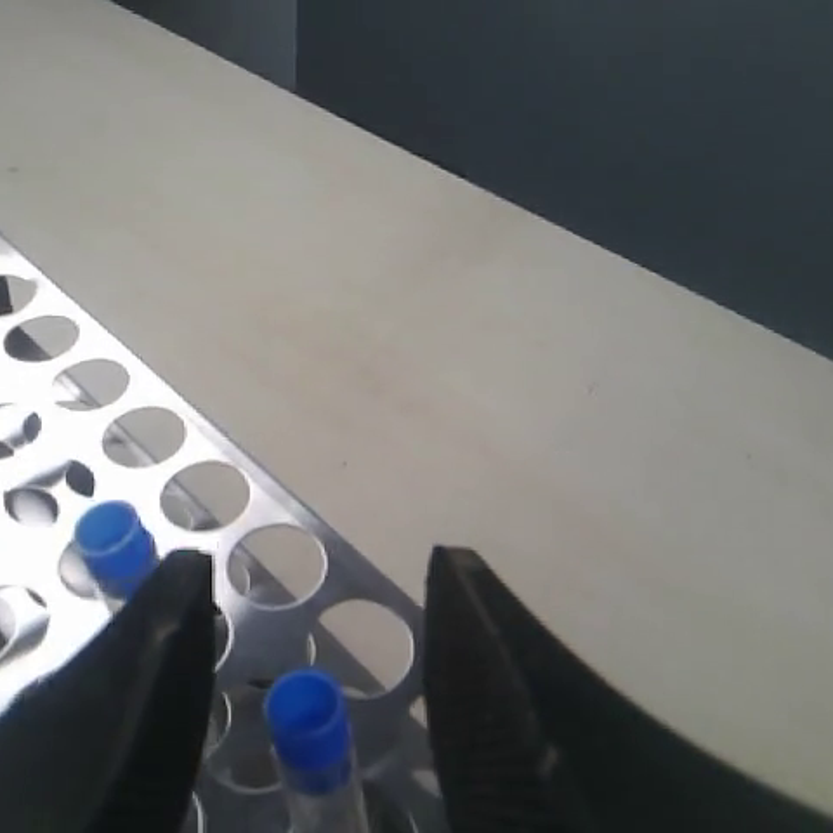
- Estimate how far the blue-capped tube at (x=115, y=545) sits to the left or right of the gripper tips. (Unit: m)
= 0.035 left
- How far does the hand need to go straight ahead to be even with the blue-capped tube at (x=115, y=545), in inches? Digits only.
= 0.9
